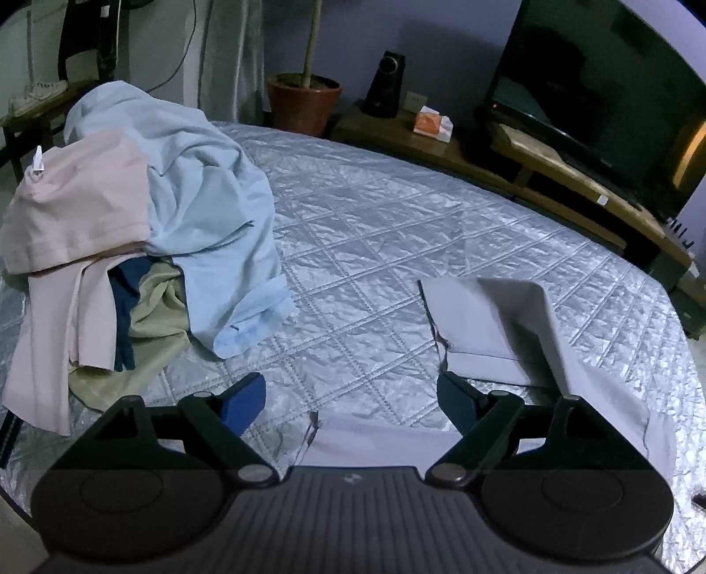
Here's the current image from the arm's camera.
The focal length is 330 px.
From the television at (x=595, y=88) to the plant pot at (x=305, y=101) it is 38.2 inches.
Compared with the spot at (x=242, y=455), the long wooden bench at (x=551, y=167) is farther from the lens by 29.8 inches.
Measured from the camera, the speaker at (x=383, y=84) is 37.2 inches away.
Measured from the camera, the television at (x=595, y=88) is 27.2 inches away.
Of the tissue box at (x=432, y=123) and the silver quilted bed cover at (x=375, y=247), nearest the camera position is the silver quilted bed cover.
The z-distance from the camera to the spot at (x=226, y=449) is 2.7 inches.
